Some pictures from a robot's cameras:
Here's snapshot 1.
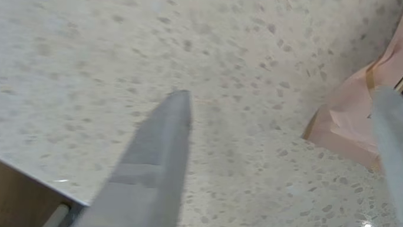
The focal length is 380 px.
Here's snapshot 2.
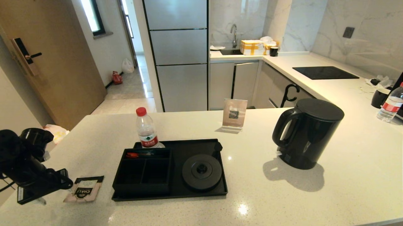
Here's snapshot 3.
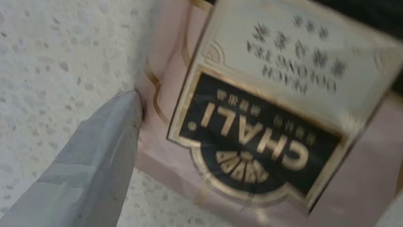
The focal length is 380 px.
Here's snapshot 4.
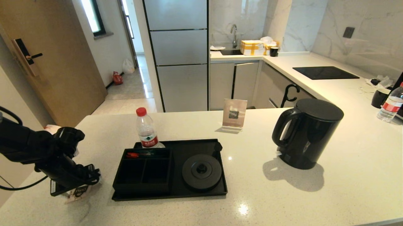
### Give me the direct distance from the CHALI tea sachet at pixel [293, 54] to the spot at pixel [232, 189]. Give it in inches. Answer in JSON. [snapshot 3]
{"value_in": 2}

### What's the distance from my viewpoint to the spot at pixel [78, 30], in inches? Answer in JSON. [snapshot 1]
{"value_in": 6}

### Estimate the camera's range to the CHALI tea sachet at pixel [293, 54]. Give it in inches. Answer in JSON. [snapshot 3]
{"value_in": 4}

